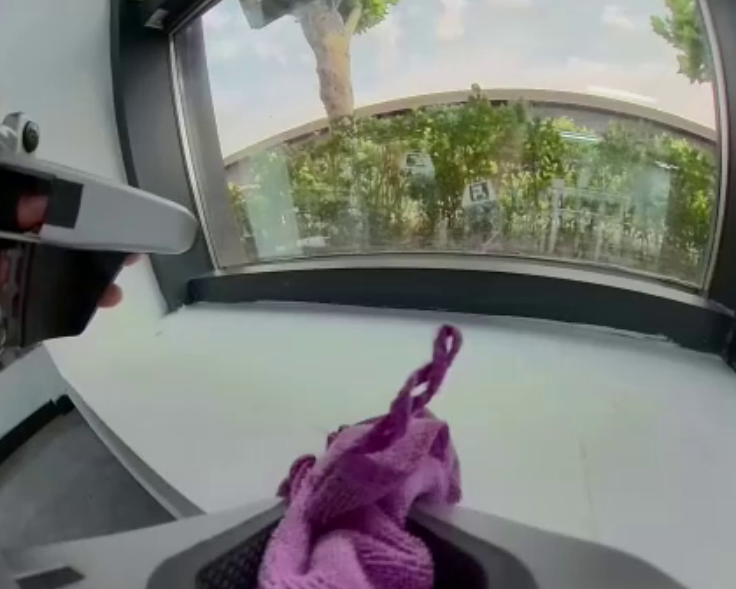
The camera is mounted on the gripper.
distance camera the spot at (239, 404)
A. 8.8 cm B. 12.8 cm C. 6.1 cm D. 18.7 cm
D. 18.7 cm
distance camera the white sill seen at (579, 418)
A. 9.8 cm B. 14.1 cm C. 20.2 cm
B. 14.1 cm
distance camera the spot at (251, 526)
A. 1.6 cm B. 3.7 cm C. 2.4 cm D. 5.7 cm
D. 5.7 cm
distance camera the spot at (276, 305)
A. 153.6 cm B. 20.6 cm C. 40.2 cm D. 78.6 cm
C. 40.2 cm
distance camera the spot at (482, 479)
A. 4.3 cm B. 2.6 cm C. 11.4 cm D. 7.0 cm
C. 11.4 cm
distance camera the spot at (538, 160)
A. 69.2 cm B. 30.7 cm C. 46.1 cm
B. 30.7 cm
